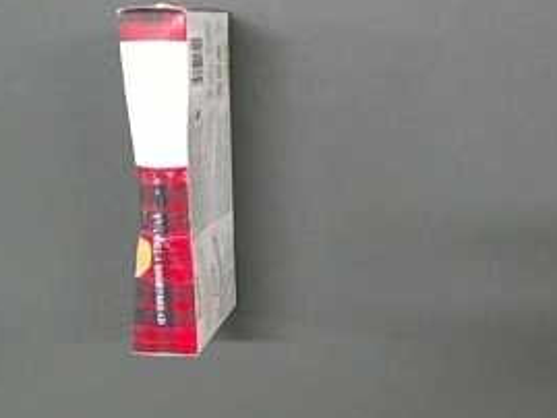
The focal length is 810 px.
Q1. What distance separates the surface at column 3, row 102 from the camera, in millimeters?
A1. About 572 millimeters from the camera.

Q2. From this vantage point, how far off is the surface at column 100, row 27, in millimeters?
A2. 555 millimeters from the camera.

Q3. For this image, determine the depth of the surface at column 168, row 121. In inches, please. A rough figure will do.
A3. The surface at column 168, row 121 sits about 18 inches away.

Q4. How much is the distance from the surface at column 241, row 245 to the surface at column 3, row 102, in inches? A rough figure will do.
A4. roughly 7 inches

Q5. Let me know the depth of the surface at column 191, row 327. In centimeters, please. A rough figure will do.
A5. Approximately 49 centimeters.

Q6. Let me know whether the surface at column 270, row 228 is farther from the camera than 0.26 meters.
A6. yes

